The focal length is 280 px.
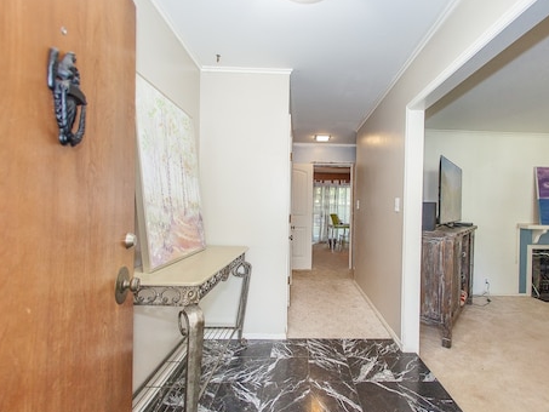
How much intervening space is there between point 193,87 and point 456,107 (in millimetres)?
2731

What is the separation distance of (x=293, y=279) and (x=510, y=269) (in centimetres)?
326

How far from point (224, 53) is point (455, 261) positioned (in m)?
2.61

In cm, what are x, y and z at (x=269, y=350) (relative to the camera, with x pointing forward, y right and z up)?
(230, -1, -120)

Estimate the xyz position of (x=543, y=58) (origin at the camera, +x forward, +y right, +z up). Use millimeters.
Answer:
(1863, 2018, 1098)

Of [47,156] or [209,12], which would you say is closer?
[47,156]

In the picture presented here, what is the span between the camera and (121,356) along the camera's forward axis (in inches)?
37.6

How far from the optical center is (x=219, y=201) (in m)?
2.56

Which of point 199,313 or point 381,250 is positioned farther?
point 381,250

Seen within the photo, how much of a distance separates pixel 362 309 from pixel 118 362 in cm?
282

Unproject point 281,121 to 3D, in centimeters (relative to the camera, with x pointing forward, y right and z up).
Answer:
(250, 9, 74)

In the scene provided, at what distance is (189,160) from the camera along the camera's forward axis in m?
2.13

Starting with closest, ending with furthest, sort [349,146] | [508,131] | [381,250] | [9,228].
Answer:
1. [9,228]
2. [381,250]
3. [508,131]
4. [349,146]

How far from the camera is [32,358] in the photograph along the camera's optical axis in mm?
631

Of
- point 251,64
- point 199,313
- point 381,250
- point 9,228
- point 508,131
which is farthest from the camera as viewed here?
point 508,131

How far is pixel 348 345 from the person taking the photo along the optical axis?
234 centimetres

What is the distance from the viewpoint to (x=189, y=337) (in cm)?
124

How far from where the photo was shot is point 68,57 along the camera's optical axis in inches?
27.4

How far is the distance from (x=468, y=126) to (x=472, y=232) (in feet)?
4.92

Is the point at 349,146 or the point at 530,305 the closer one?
the point at 530,305

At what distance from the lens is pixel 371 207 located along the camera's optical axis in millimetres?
3366

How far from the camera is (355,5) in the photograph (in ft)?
5.29

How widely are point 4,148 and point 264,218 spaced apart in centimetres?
201
